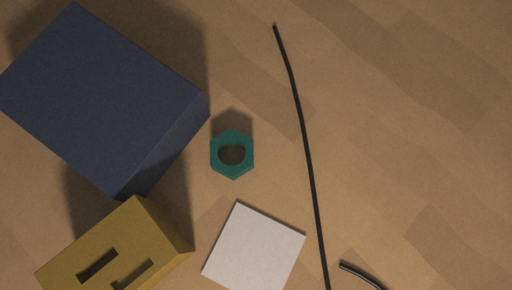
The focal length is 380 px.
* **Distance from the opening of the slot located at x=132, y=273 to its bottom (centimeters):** 0.6 centimetres
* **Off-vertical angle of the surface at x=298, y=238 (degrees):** 90°
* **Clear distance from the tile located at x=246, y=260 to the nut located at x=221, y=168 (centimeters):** 2.0 centimetres
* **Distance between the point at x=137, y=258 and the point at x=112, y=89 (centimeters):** 13.4 centimetres
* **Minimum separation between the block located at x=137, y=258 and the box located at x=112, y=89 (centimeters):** 1.0 centimetres
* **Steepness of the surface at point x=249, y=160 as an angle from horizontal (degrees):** 0°
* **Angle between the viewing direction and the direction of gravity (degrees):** 14°
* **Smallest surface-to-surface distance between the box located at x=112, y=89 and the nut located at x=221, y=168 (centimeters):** 1.9 centimetres
